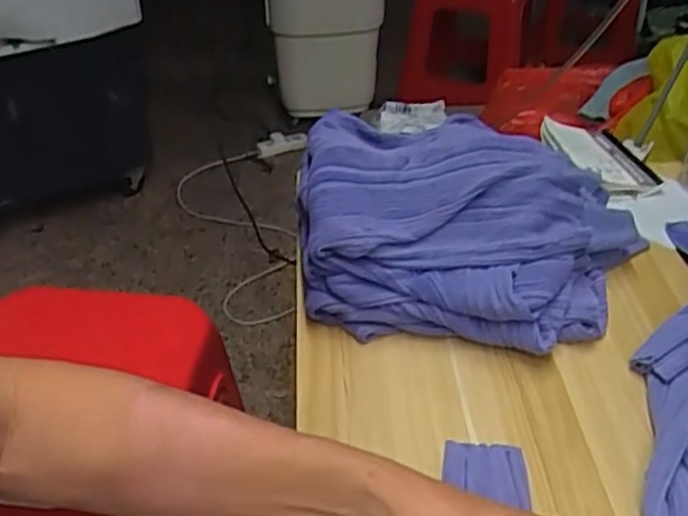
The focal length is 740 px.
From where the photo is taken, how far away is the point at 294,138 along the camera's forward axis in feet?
7.42

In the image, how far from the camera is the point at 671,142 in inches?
42.49

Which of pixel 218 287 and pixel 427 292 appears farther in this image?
pixel 218 287

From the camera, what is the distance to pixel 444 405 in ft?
2.01

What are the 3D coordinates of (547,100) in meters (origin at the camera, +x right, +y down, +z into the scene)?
(0.341, -0.265, 1.249)

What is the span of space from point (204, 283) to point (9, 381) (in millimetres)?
1421

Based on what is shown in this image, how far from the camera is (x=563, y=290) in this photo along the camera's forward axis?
65.7cm

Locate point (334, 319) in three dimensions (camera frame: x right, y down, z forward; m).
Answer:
(-0.009, 0.055, 0.672)

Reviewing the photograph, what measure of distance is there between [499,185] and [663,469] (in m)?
0.27

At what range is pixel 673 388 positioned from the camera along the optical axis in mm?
599

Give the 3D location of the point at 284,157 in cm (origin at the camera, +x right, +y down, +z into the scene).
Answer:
(-18.1, -30.7, 225.7)

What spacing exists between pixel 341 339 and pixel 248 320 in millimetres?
1050

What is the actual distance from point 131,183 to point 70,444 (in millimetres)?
1737

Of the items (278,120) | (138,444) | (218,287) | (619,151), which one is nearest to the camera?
(138,444)

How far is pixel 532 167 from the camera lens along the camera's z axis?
2.258 ft

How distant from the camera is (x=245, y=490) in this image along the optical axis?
410 millimetres

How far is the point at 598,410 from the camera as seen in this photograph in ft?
1.97

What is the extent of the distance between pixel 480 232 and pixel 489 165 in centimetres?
6.5

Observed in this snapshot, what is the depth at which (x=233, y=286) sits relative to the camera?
1.81m

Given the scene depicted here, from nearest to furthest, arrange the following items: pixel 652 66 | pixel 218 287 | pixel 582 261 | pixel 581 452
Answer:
1. pixel 581 452
2. pixel 582 261
3. pixel 652 66
4. pixel 218 287

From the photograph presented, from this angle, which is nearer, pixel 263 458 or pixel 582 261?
pixel 263 458

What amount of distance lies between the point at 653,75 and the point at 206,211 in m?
1.27

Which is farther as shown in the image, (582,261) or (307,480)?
(582,261)
